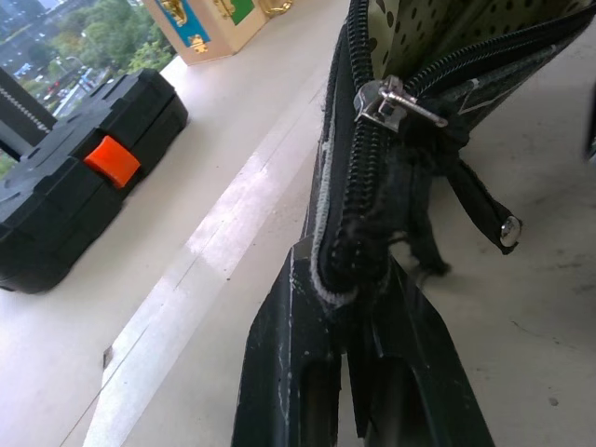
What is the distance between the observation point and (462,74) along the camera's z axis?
8.5 centimetres

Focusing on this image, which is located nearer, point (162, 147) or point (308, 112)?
point (308, 112)

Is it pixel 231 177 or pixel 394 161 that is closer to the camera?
pixel 394 161

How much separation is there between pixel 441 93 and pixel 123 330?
7.72 inches

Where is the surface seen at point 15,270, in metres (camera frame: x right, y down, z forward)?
(-0.191, 0.029, 0.245)

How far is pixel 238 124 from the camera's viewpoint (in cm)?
30.5

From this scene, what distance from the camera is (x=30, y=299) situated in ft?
0.90

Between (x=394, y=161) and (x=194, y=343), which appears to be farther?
(x=194, y=343)

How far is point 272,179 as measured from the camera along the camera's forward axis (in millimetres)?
231

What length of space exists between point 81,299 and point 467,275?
235 millimetres

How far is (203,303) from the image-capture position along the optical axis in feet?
0.61

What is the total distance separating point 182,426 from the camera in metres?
0.15

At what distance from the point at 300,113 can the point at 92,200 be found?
0.17m

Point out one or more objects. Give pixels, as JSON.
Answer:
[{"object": "black fabric grid pouch", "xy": [439, 56]}]

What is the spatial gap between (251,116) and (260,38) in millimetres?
178

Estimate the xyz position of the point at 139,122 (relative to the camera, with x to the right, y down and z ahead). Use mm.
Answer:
(-133, -87, 305)

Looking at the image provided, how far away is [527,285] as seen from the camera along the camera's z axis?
0.12 m

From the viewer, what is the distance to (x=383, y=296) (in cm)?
6.7
